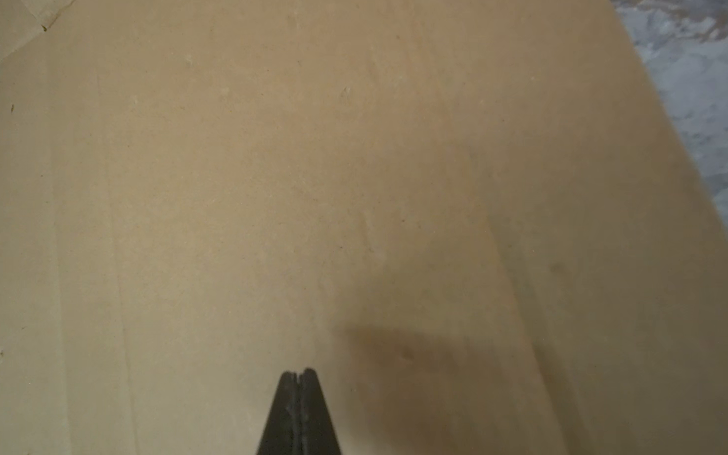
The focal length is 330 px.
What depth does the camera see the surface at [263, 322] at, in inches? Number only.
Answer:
5.3
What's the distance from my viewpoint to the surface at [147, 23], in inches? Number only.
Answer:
6.1
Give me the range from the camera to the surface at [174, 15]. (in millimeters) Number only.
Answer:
150
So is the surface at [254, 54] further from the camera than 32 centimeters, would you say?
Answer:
No.
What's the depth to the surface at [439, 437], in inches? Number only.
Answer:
4.8
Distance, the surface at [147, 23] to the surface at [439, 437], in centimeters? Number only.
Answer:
22.1
